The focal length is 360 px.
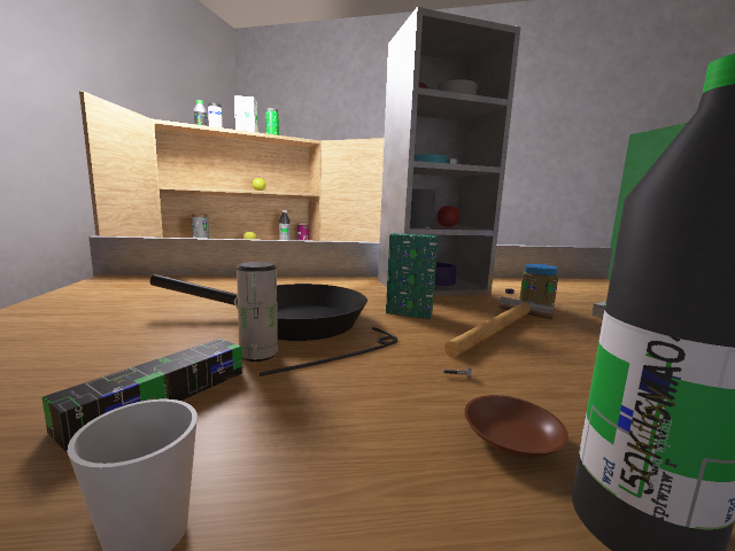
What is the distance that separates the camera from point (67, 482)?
280 mm

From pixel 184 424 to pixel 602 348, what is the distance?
29.7cm

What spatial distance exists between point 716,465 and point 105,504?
13.68 inches

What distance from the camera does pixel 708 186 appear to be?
0.190 metres

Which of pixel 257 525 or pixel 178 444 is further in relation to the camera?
pixel 257 525

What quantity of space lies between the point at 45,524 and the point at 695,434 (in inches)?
16.45

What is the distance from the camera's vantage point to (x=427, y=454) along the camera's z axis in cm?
32.7

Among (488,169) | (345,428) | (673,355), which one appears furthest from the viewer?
(488,169)

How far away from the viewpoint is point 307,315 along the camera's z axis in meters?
0.696

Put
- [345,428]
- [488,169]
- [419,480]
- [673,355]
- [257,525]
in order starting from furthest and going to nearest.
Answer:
[488,169] → [345,428] → [419,480] → [257,525] → [673,355]

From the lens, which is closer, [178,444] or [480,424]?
[178,444]

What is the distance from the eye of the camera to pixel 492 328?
24.16 inches

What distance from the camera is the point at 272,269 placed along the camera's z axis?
0.485m

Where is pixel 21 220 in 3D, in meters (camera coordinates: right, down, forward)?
(-1.952, -0.308, 2.013)

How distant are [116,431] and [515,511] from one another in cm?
29.1

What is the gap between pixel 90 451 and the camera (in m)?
0.223

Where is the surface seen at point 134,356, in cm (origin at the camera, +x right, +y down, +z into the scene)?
(-32.6, 11.3, 50.0)

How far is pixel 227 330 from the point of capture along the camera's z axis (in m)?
0.613

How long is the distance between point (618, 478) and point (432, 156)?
76.1cm

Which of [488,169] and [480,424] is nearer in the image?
[480,424]

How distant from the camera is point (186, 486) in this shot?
9.11 inches

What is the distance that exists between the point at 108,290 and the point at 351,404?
2.389 ft

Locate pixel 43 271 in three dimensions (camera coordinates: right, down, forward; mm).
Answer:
(-1946, -24, 2141)
